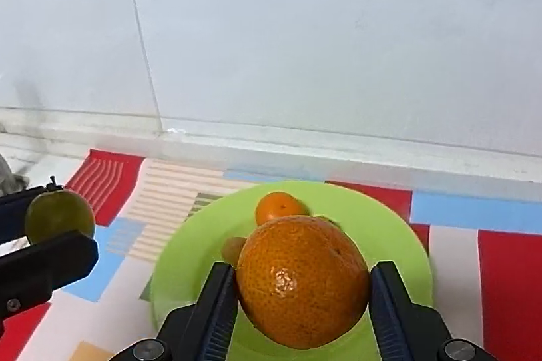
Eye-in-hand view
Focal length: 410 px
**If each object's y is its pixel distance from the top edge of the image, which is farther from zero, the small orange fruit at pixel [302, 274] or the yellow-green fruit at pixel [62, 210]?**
the small orange fruit

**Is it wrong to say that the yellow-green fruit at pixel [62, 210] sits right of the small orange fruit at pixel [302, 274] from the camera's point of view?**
yes

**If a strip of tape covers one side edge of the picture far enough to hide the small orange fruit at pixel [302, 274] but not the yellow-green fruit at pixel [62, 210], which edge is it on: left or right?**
right

